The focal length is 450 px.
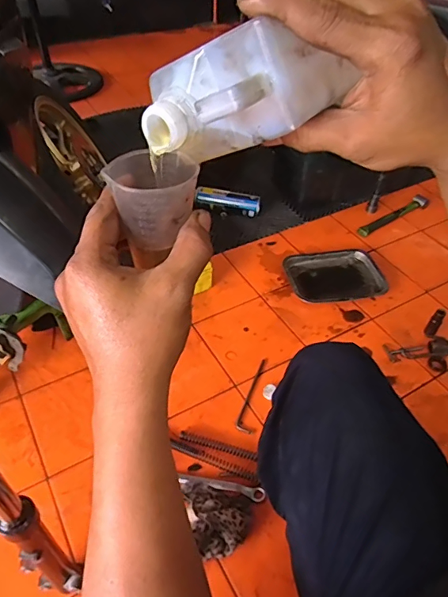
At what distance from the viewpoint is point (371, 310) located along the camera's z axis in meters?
1.139

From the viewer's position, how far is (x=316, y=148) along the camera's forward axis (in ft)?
0.876

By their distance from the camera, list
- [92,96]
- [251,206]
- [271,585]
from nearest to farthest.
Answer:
[271,585], [251,206], [92,96]

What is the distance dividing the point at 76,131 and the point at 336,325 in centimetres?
82.2

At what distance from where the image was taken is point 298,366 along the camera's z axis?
545 millimetres

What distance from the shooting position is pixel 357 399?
0.528 metres

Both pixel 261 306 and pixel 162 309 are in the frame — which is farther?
pixel 261 306

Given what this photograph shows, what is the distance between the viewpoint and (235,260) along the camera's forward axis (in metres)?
1.248

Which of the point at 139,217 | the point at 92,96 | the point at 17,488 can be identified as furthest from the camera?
the point at 92,96

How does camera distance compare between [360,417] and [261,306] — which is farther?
[261,306]

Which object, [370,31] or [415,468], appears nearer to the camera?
[370,31]

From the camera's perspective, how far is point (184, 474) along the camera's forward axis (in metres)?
0.823

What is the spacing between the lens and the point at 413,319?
43.87 inches

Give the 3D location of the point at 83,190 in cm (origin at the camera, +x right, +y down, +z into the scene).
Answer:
(-32.8, -25.2, 105.2)

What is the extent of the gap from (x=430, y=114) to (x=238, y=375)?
2.619 ft

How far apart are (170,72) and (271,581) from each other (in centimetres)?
75.5

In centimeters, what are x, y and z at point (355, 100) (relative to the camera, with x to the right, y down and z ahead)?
(7.3, -10.9, 24.8)

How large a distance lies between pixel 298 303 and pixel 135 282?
91.0cm

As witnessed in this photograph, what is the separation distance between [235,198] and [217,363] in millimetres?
583

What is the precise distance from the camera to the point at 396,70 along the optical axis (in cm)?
22.0

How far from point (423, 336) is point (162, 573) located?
98.6 cm

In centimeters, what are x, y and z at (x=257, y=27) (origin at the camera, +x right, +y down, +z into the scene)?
(1.7, -13.4, 22.2)

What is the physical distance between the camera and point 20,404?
3.011 feet
